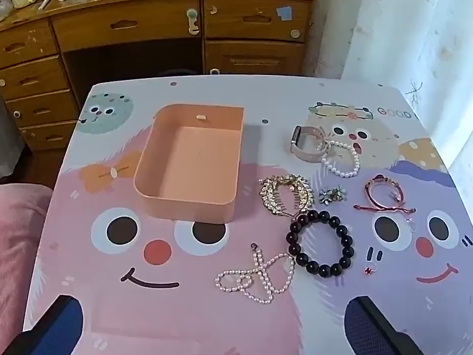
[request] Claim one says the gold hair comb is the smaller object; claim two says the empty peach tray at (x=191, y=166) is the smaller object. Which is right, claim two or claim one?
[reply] claim one
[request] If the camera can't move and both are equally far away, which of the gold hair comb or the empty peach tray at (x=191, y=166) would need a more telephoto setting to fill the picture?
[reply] the gold hair comb
